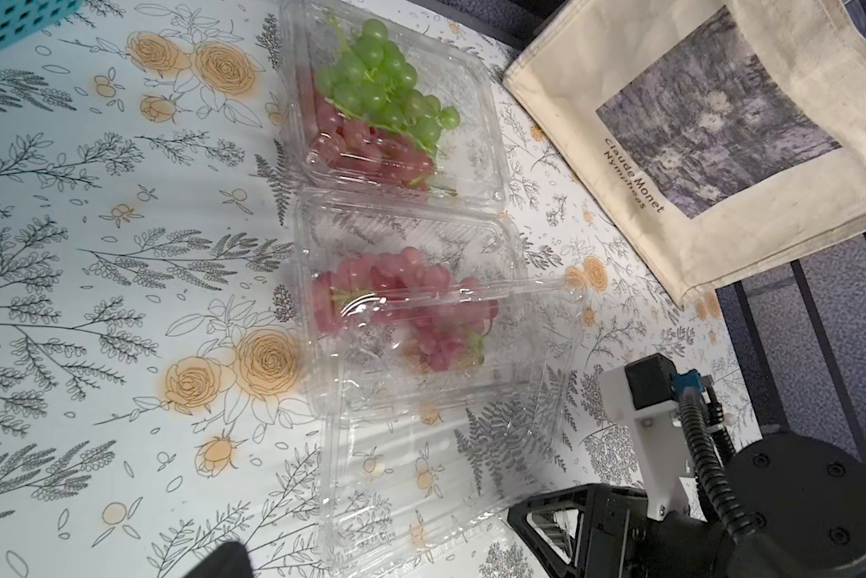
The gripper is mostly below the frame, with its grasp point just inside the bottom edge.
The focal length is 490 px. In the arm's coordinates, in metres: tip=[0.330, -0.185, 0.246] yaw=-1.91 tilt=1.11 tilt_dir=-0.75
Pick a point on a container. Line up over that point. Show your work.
Container: at (359, 146)
Going straight down, the gripper lands at: (206, 562)
Error right in the picture ≈ 0.027 m
Error up in the picture ≈ 0.234 m
Picture right, in the arm's axes = (cos(yaw), sin(yaw)) = (cos(-1.91), sin(-1.91)) = (-0.333, -0.943)
Picture up, in the arm's axes = (-sin(yaw), cos(yaw)) = (0.943, -0.333)
Move = error right × picture right + error up × picture up = 0.027 × (-0.333, -0.943) + 0.234 × (0.943, -0.333) = (0.212, -0.103) m
Goal = tip + move = (0.330, -0.185) + (0.212, -0.103) = (0.542, -0.288) m
Length of the move = √(0.212² + (-0.103)²) = 0.236 m
Already lined up (within 0.02 m)? 0.236 ≥ 0.02, so no
